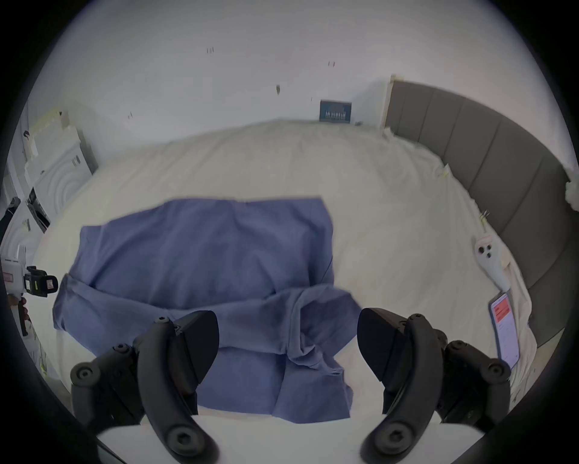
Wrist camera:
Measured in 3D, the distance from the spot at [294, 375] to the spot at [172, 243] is 0.26m.
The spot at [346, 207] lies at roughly 0.29m from the camera.
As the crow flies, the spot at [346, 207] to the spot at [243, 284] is 0.21m.
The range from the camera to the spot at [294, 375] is 0.15m.
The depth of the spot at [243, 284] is 0.20m.
